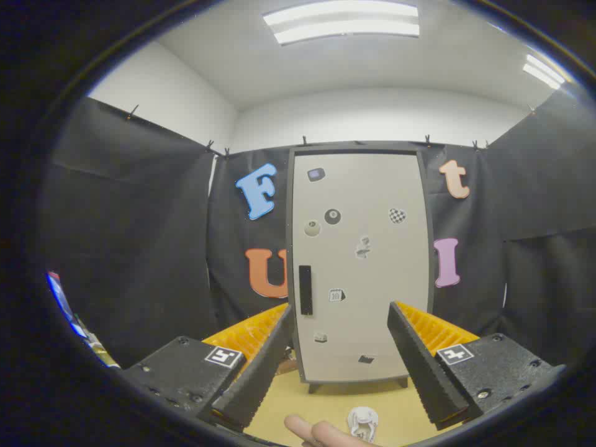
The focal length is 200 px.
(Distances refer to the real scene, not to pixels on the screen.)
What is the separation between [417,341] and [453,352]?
0.027 meters

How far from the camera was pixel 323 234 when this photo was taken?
0.499 m

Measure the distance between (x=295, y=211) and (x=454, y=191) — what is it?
109.1cm

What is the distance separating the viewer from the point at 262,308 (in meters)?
1.058

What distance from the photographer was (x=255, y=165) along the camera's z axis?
1251 mm

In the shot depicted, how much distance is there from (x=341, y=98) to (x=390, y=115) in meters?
0.559

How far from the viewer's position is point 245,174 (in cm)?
125.7

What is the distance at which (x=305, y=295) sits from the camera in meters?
0.462

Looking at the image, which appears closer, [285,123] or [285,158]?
[285,158]

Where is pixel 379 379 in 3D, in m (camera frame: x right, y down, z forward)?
(0.217, 0.554, 0.406)

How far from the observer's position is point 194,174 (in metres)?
1.161

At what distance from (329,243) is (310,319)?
23.2 centimetres

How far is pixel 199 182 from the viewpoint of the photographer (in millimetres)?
1204

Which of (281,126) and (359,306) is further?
(281,126)

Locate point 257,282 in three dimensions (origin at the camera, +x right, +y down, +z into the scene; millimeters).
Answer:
(-241, 378, 1097)

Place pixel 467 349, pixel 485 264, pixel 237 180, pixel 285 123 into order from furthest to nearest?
1. pixel 285 123
2. pixel 237 180
3. pixel 485 264
4. pixel 467 349

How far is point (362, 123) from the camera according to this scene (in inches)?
59.15

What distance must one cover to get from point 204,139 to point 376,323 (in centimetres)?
204.8

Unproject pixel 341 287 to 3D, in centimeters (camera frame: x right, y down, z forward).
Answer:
(10.2, 17.9, 46.8)

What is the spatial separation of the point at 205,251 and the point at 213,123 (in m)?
1.503

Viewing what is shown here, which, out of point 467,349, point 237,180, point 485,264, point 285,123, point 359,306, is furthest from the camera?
point 285,123

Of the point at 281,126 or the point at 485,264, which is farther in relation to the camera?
the point at 281,126

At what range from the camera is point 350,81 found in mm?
1557
